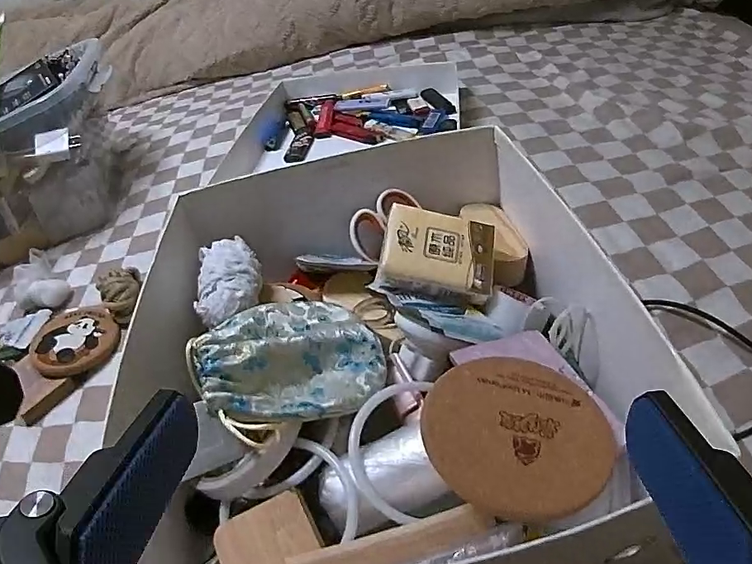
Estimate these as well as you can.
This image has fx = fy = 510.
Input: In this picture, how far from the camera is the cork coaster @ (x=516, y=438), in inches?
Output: Approximately 9 inches
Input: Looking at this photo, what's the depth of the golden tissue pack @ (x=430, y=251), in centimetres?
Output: Approximately 33 centimetres
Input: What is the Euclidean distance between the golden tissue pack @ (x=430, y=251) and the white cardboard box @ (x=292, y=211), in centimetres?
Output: Approximately 13 centimetres
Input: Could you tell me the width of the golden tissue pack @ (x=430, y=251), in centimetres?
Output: Approximately 7 centimetres
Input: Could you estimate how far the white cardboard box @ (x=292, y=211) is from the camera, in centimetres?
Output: Approximately 40 centimetres
